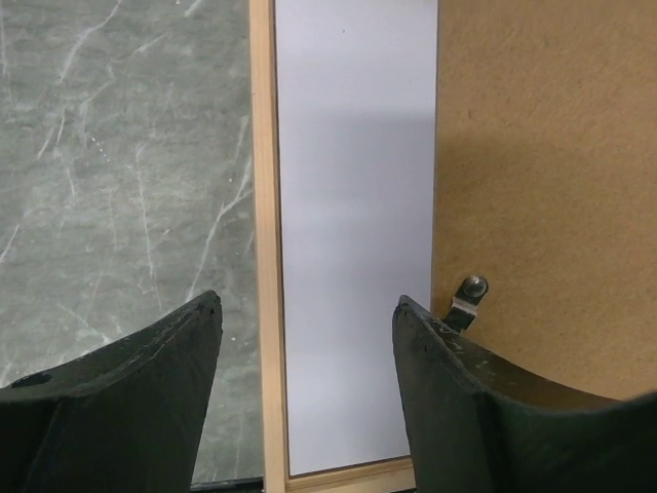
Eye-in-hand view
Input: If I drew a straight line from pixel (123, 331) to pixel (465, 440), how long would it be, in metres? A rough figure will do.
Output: Roughly 0.32 m.
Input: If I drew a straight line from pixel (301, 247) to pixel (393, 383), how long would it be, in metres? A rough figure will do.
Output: Roughly 0.15 m.
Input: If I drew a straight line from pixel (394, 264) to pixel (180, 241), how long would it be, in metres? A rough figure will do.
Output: Roughly 0.18 m.
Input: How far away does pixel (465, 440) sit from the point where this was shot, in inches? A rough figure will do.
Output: Roughly 3 in.
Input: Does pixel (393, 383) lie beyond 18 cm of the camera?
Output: Yes.
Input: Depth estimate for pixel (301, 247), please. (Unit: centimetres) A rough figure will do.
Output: Roughly 36 cm.
